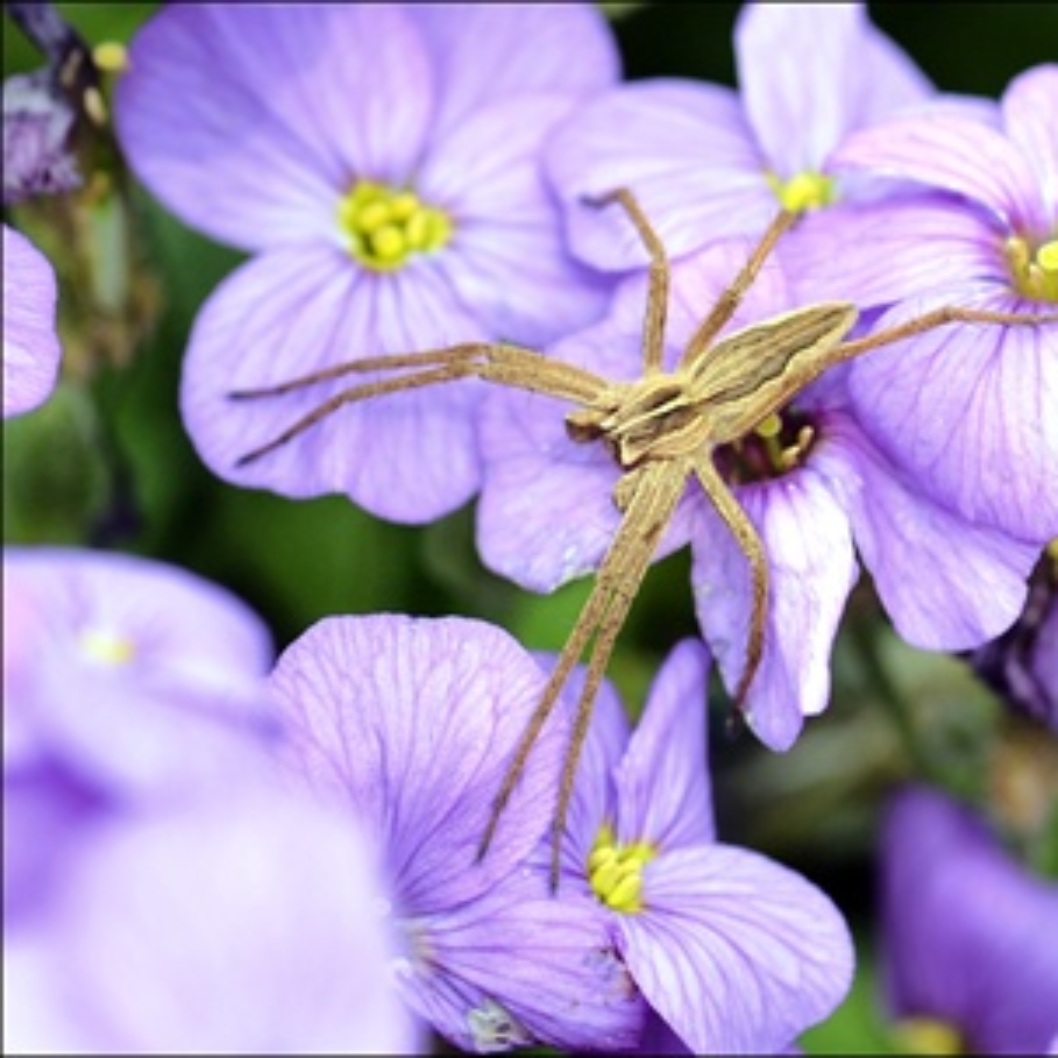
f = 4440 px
the flower petal @ (316, 336) depth value: 181mm
the purple flower @ (780, 501) camera range: 170mm
the spider @ (651, 441) z distance from camera: 169mm
the surface at (832, 113) depth (from camera): 187mm
the surface at (392, 36) range from camera: 187mm
sensor-to-surface at (78, 99) distance: 184mm
